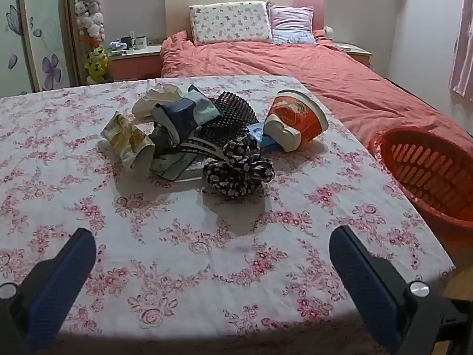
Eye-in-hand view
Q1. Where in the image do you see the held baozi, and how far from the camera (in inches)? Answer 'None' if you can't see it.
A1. None

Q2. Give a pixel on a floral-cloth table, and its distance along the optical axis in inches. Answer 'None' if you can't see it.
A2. (8, 204), 10.9 inches

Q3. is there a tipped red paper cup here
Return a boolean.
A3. true

